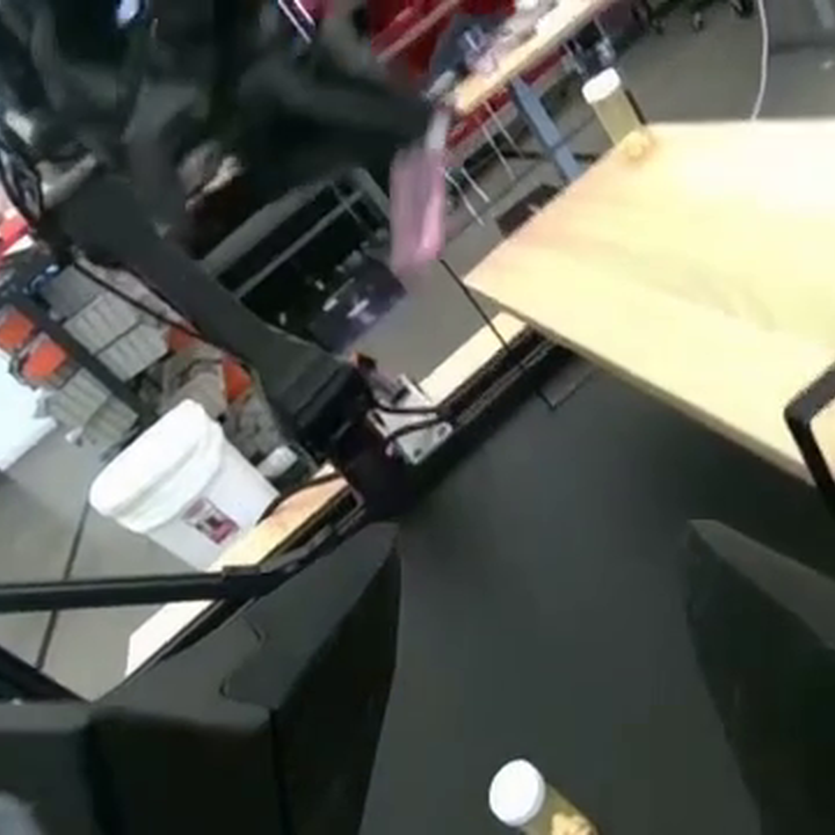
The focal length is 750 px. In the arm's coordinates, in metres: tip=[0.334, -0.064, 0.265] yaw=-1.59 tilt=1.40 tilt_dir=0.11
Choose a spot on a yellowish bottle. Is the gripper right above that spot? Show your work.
Yellowish bottle: at (518, 796)
Where the gripper would land: below the image
Gap right in the image ≈ -0.136 m
Gap up in the image ≈ 0.110 m
Image right, in the arm's axes = (cos(yaw), sin(yaw)) = (cos(-1.59), sin(-1.59)) = (-0.019, -1.000)
Image up, in the arm's axes = (-sin(yaw), cos(yaw)) = (1.000, -0.019)
Move = gap right × image right + gap up × image up = -0.136 × (-0.019, -1.000) + 0.110 × (1.000, -0.019) = (0.113, 0.134) m
Target = tip + move = (0.334, -0.064) + (0.113, 0.134) = (0.447, 0.070) m
Distance to move = √(0.113² + 0.134²) = 0.175 m
Lined up (within 0.02 m)? 0.175 ≥ 0.02, so no
